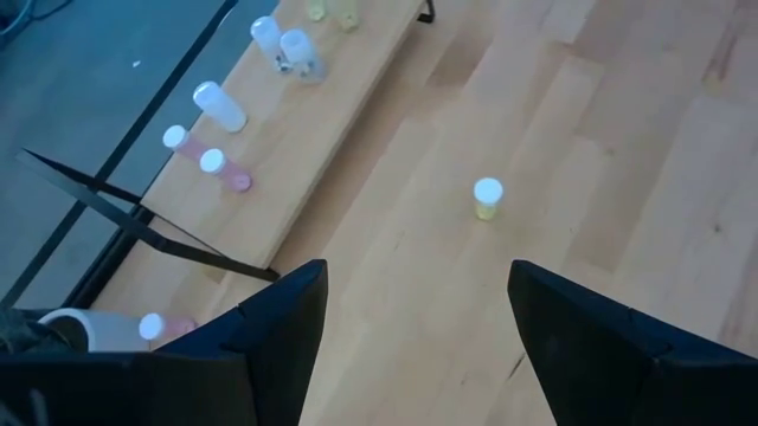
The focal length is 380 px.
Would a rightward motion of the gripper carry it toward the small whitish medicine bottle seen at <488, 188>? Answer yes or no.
yes
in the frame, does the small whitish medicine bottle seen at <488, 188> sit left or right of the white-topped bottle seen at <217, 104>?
right
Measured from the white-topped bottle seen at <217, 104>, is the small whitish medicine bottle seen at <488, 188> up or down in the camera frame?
down
